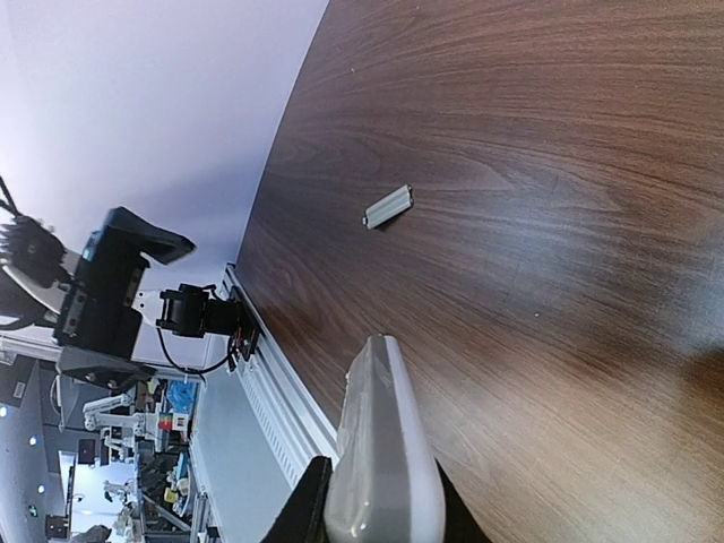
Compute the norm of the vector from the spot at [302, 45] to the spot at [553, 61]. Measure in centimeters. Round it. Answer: Just about 69 centimeters.
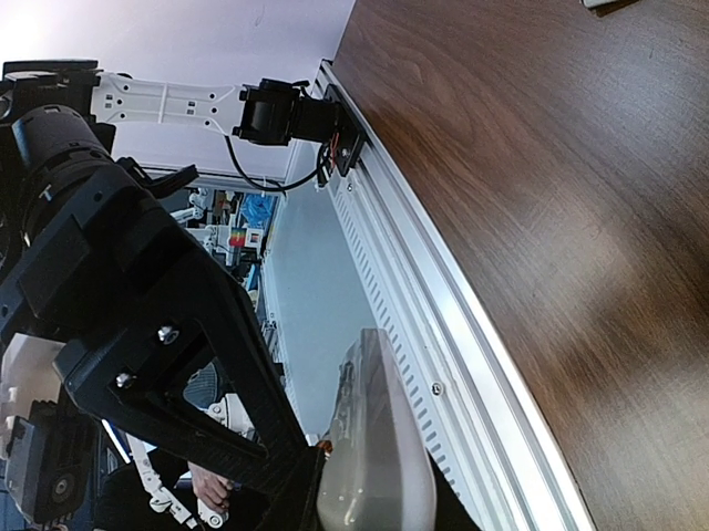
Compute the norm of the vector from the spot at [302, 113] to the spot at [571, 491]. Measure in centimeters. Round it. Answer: Just about 49 centimeters.
